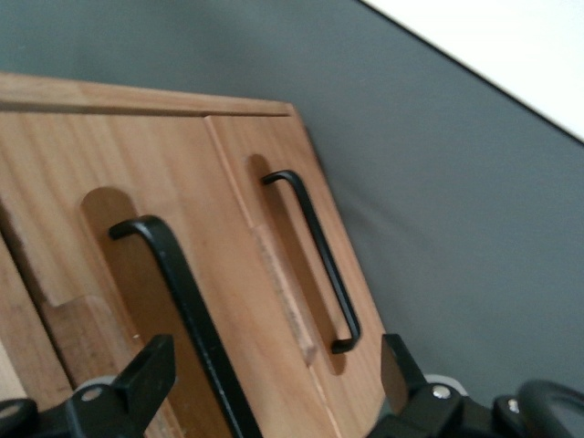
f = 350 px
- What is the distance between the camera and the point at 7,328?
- approximately 13.1 cm
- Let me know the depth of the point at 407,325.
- approximately 42.2 cm
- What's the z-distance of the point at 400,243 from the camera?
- approximately 40.0 cm
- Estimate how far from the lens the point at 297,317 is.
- approximately 28.8 cm
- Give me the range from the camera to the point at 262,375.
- approximately 23.4 cm
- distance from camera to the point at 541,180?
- approximately 32.1 cm
